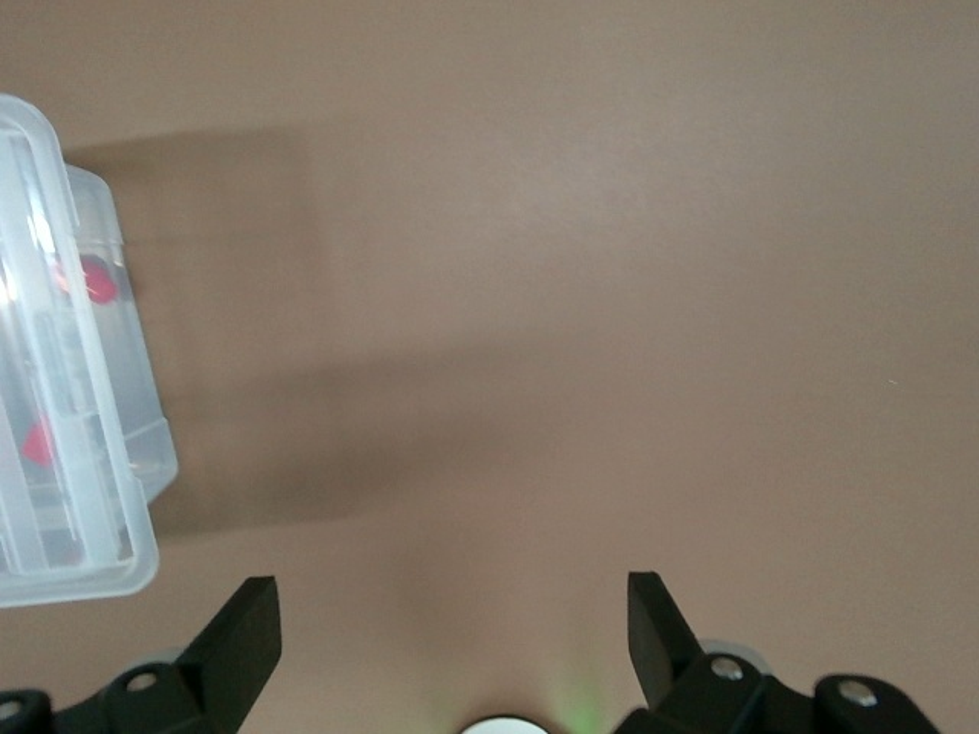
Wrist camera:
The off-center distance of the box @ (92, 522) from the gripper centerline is 31.0 cm to the left.
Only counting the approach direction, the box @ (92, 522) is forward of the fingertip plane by 30.3 cm.
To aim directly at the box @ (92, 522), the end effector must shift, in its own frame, down.
